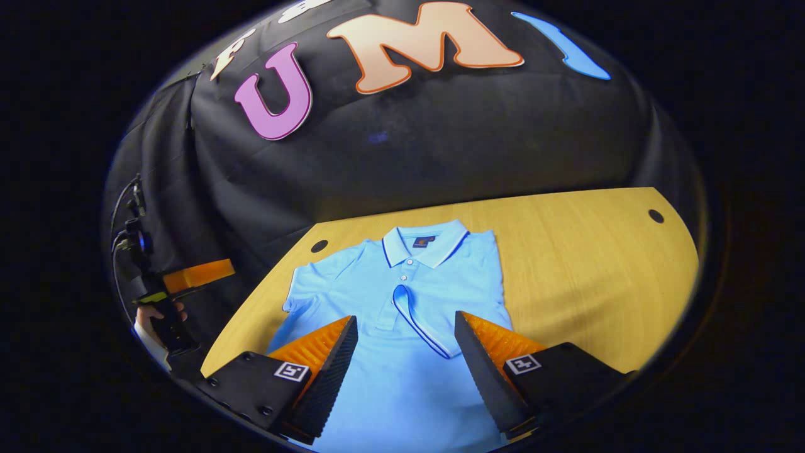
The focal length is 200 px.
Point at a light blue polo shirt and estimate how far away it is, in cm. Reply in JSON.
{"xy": [409, 277], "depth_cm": 30.5}
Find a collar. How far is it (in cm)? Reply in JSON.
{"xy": [451, 231], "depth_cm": 36.4}
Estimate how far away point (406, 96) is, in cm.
31.5
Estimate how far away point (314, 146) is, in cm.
41.8
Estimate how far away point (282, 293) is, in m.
0.360
